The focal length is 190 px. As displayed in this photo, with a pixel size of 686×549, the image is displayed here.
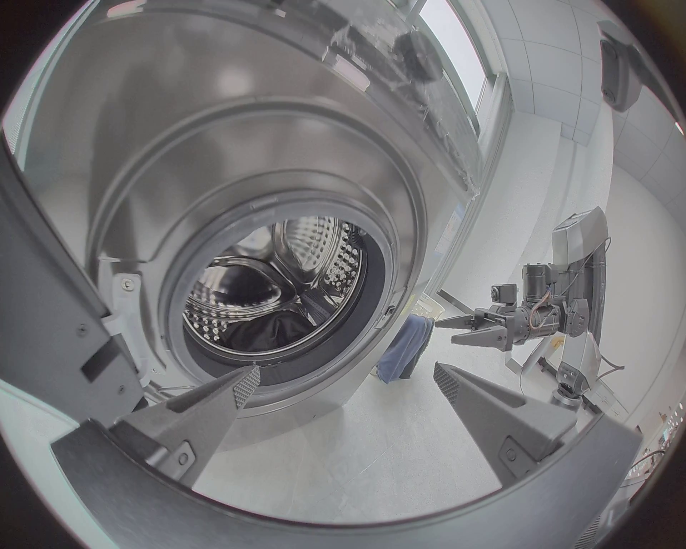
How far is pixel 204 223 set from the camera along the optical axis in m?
0.112

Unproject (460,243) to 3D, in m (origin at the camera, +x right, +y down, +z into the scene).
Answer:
(1.372, -0.359, 1.926)

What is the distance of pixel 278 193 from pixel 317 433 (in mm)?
652

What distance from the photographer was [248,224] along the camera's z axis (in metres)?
0.128

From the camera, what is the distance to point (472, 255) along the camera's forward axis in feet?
6.618

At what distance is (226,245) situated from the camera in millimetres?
126

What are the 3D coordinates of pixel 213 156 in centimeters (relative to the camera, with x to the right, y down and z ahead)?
(-8.4, -7.7, 9.3)

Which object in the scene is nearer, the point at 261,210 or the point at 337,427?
the point at 261,210

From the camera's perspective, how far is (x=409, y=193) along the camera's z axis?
21.3 cm

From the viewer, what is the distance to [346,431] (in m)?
0.500

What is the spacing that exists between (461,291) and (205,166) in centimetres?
263.2

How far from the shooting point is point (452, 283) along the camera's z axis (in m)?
2.233

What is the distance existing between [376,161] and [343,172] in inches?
1.49

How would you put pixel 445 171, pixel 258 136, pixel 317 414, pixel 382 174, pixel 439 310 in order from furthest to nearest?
pixel 439 310 → pixel 317 414 → pixel 445 171 → pixel 382 174 → pixel 258 136

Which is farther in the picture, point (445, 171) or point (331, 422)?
point (331, 422)

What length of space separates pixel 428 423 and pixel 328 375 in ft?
1.988

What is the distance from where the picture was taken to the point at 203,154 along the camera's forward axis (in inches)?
3.47

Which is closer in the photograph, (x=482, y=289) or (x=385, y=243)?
(x=385, y=243)

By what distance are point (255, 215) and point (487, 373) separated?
5.488 ft

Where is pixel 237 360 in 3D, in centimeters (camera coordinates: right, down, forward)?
(-17.9, 14.8, 27.4)

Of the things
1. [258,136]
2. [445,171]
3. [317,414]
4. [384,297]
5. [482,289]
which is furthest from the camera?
[482,289]

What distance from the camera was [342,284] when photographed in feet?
1.819

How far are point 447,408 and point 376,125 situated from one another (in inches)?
41.74
